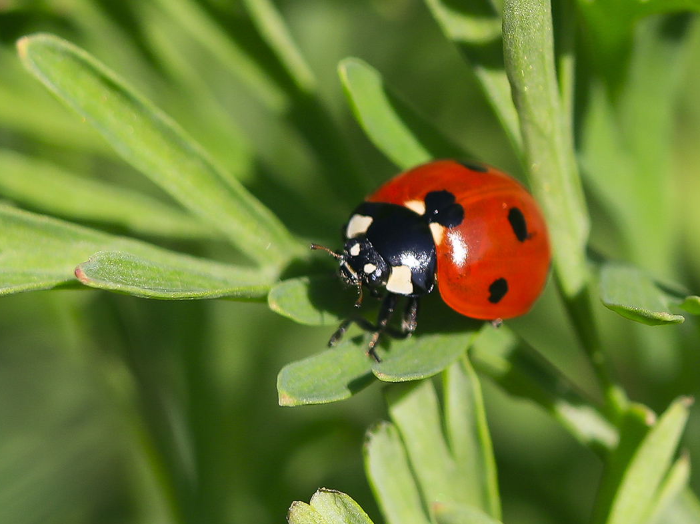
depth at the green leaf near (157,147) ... 1.2 inches
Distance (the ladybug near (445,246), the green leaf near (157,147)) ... 0.4 inches
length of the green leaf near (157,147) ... 0.4 inches
